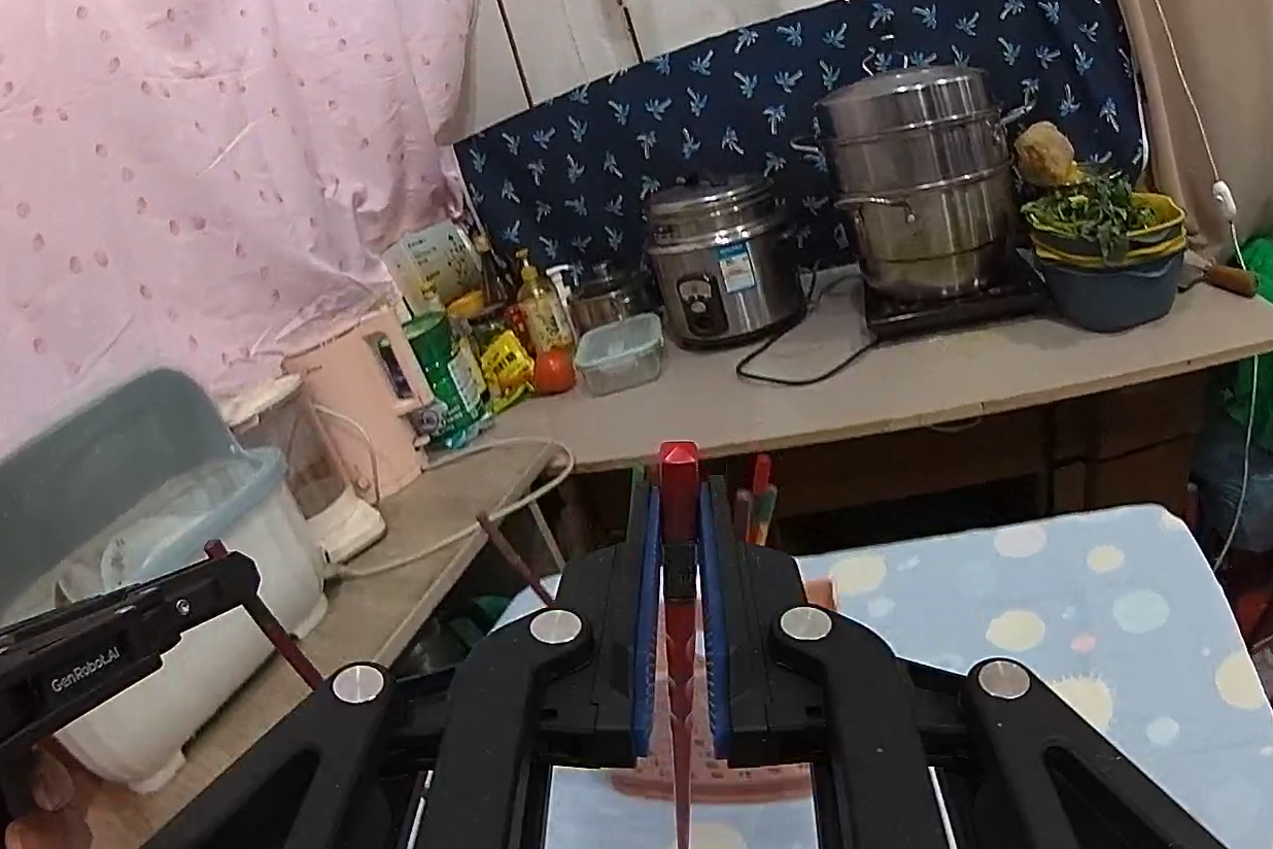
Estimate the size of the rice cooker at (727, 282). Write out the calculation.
True size ≈ 26.6 cm
Edges: (709, 182), (738, 343)
Size in pixels = √((738 - 709)² + (343 - 182)²) = 164 px
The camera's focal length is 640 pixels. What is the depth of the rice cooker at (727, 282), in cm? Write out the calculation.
Depth = focal length · true size / size in pixels = 640 · 26.6 / 164 = 103.8 cm
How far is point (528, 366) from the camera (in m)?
1.16
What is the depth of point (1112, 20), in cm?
86.2
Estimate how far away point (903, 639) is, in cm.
43.7
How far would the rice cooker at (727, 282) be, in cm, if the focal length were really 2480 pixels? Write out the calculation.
Depth = focal length · true size / size in pixels = 2480 · 26.6 / 164 = 402.2 cm
